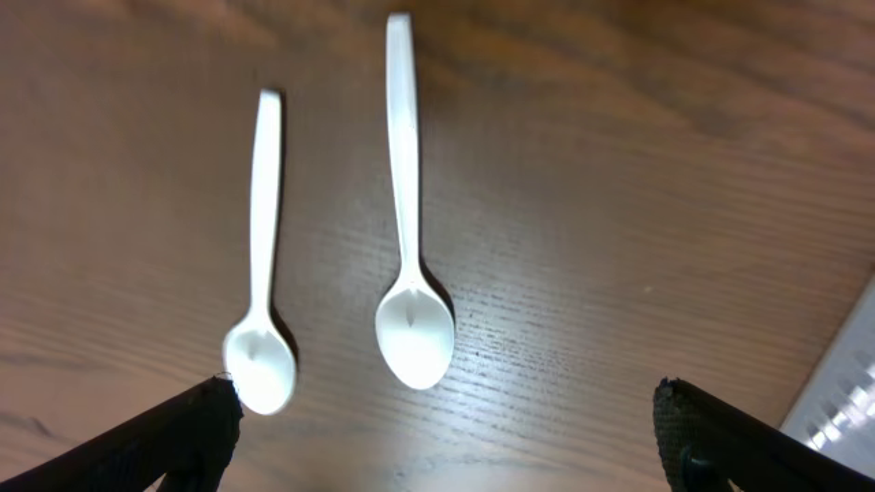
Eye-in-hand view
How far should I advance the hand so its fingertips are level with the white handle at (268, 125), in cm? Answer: 11.0
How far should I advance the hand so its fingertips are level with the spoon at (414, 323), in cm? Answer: 9.5
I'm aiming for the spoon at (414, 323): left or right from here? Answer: left
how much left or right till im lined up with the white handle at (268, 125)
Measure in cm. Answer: left: 6.9
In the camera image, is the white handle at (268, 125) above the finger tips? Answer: yes
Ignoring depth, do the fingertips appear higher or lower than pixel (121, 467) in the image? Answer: higher
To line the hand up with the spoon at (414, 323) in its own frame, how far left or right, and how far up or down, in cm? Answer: left: 1.1, then down: 4.8
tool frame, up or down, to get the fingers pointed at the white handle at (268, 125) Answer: up
